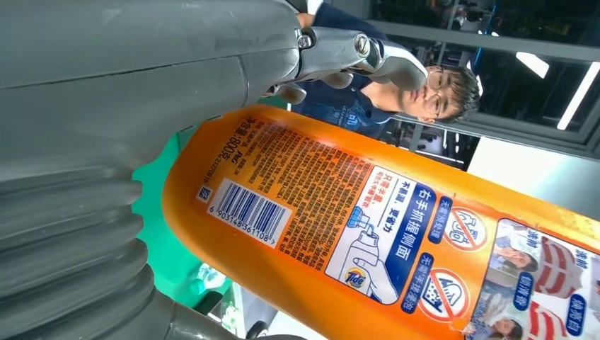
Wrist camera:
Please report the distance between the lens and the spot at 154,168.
49.1 cm.
